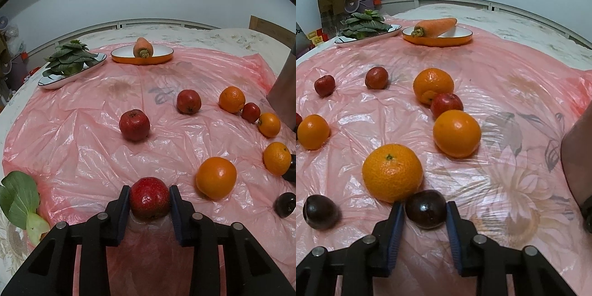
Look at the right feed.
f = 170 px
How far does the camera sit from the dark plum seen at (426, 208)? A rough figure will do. 10cm.
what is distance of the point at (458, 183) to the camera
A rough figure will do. 13cm.
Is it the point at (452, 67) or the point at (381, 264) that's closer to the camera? The point at (381, 264).
